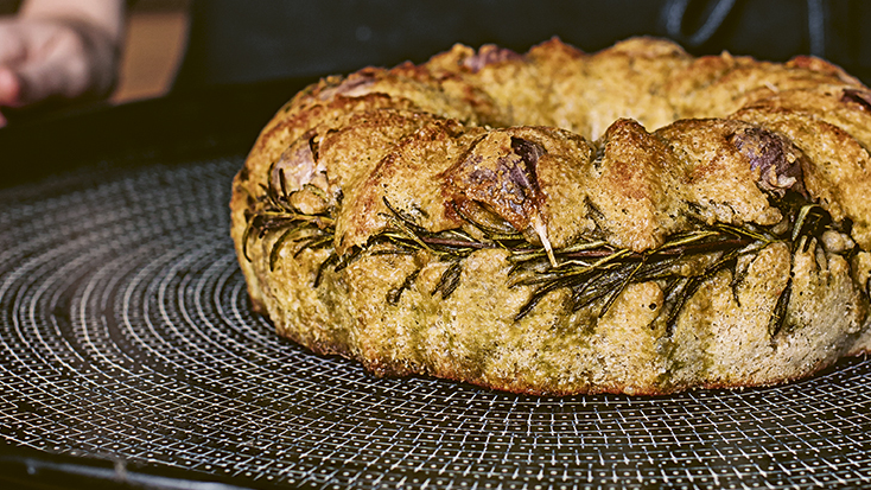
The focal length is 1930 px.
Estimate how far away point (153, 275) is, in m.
0.712
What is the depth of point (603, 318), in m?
0.652
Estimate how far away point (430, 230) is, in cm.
66.2
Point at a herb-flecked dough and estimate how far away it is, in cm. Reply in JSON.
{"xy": [595, 216], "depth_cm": 65.6}
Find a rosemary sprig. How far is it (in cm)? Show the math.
Position in the image: (568, 263)
Endpoints: (242, 242), (846, 231)
Size in pixels = √((846 - 242)² + (242 - 231)²) = 604 px
Physical size ≈ 20.6 cm
Depth = focal length × physical size / size in pixels = 1930 × 20.6 / 604 = 65.8 cm
